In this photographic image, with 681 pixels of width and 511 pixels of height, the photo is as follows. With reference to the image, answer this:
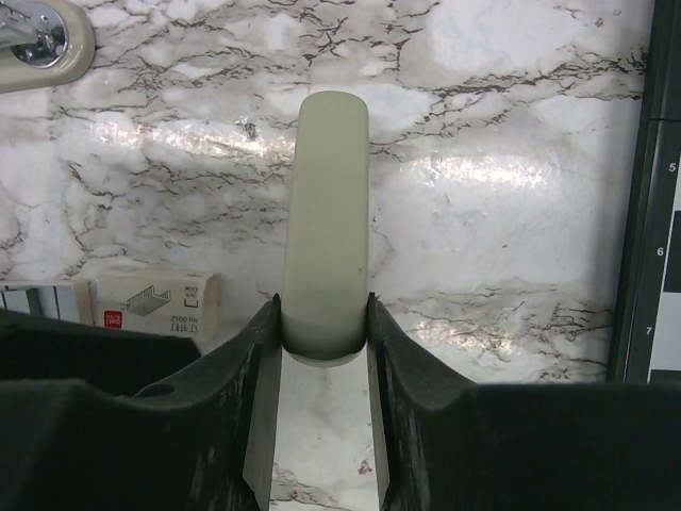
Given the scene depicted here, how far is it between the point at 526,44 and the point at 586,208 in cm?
8.1

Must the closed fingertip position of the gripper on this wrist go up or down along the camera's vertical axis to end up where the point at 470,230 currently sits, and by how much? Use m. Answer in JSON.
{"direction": "up", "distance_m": 0.033}

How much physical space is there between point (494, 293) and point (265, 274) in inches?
4.47

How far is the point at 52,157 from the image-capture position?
20.5cm

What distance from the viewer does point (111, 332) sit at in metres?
0.15

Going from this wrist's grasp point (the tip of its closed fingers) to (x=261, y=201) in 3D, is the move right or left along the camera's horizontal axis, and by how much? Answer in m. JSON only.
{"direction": "left", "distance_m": 0.034}

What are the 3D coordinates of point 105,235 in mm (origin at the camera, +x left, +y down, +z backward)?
(120, -11, -210)

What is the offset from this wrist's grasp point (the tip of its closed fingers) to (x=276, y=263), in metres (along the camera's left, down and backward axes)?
(0.027, -0.017, -0.059)

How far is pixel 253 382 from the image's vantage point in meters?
0.10

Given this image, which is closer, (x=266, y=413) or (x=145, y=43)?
(x=266, y=413)

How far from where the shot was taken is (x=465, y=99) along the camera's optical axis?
0.19 m

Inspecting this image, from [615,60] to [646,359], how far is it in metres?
0.14

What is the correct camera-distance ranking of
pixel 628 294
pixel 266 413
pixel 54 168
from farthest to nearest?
pixel 54 168, pixel 628 294, pixel 266 413

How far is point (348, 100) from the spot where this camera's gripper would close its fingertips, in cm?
8.1

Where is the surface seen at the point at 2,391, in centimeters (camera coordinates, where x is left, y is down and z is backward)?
(2.8, 1.1, -3.4)

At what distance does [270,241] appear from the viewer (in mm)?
206

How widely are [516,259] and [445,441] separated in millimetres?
172

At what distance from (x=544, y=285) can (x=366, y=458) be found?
12.8cm

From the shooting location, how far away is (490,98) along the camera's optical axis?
0.628 ft

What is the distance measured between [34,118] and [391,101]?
0.572 ft

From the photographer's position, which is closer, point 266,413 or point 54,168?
point 266,413

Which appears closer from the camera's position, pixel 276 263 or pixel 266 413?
pixel 266 413

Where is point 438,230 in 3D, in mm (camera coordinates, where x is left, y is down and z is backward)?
(-46, -13, -202)

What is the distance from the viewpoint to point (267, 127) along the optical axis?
0.20 meters

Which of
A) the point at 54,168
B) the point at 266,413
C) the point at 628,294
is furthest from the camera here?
the point at 54,168

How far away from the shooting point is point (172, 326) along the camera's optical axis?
0.20m

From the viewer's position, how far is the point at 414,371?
0.282 feet
